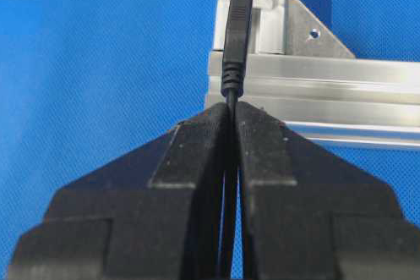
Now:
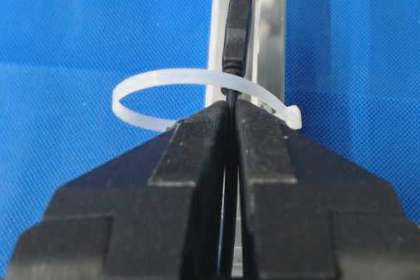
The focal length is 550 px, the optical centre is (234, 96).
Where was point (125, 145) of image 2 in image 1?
[151, 14]
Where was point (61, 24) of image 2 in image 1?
out of view
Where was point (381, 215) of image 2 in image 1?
on the gripper
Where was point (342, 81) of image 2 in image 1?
out of view
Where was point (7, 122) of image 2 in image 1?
out of view
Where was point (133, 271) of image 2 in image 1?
on the gripper
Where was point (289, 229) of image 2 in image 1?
on the gripper
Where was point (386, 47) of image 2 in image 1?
out of view
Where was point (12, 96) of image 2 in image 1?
out of view
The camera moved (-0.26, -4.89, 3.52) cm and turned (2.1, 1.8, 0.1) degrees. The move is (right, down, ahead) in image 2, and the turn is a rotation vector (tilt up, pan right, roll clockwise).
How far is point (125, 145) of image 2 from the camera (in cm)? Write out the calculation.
In image 1: (151, 14)
Lens distortion: small
Without the rotation = (151, 14) rotated by (-2.1, -1.8, -0.1) degrees = (134, 34)
Shift in y = 34 - 145 = -111 px
Pixels from centre = 34 - 96 = -62 px
Depth = (focal length × move down - pixels from centre × move ahead) / shift = (550 × (-4.89) - (-62) × 3.52) / (-111) = (-2689.5 - (-218.24)) / (-111) = -2471.26 / (-111) = 22.3 cm
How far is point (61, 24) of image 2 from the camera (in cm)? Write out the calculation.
In image 1: out of view, so can't triangulate
Estimated depth ≈ 24.6 cm
